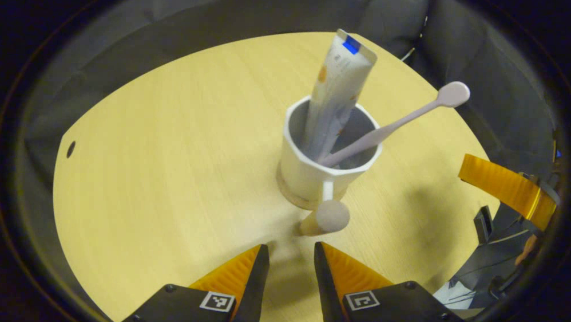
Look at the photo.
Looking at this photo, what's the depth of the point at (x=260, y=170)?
9 inches.
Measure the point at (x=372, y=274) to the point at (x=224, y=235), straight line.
7 inches
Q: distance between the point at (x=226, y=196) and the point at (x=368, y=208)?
They're about 7 inches apart.
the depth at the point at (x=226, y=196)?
It's 8 inches away.
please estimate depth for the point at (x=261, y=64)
Around 13 inches.
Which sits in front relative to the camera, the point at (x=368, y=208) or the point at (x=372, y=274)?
The point at (x=372, y=274), it seems.
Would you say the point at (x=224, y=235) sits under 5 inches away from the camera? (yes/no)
No
